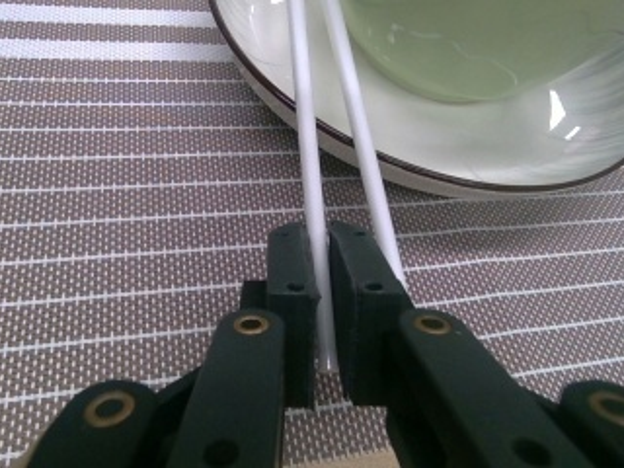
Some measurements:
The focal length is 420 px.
| the point at (x=488, y=145) range from camera | 0.17m |
| the point at (x=88, y=45) camera depth | 0.16m |
| the point at (x=219, y=363) distance to camera | 0.06m |
| direct distance the point at (x=486, y=41)–the point at (x=219, y=363) | 0.13m |
| the point at (x=486, y=41) depth from viewpoint | 0.13m |
| lens-to-point at (x=316, y=34) distance | 0.18m |
